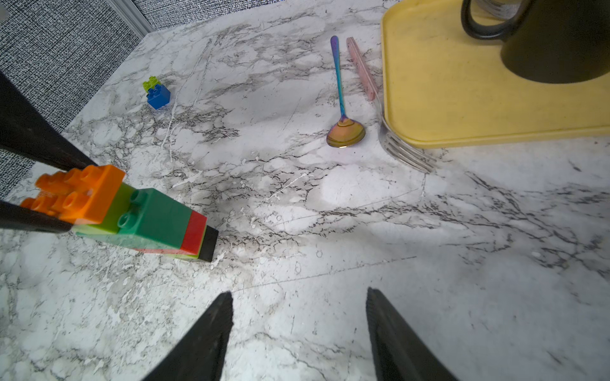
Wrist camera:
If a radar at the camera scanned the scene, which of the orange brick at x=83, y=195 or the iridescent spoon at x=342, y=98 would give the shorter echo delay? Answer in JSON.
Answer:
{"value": "the orange brick"}
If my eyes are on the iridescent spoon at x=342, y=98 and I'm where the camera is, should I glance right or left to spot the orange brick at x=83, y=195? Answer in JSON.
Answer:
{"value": "left"}
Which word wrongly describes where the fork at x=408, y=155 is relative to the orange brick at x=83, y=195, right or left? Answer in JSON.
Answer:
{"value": "left"}
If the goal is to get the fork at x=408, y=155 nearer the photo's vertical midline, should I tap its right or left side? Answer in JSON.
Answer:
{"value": "right"}
